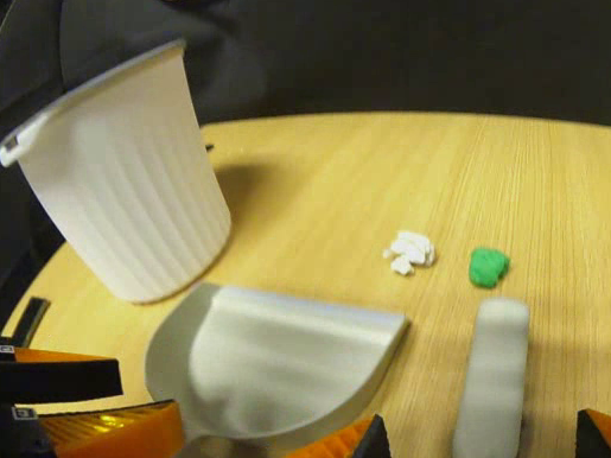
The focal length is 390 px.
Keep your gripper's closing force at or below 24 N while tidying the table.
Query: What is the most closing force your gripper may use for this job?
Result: 24 N
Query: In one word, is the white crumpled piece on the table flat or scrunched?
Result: Scrunched
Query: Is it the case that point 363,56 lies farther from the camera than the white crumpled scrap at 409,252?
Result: Yes.
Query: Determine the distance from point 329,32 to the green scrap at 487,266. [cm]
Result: 47
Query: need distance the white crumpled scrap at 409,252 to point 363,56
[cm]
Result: 39
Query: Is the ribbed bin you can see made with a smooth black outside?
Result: No, the ribbed bin is white.
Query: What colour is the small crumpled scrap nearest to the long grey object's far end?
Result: Bright green
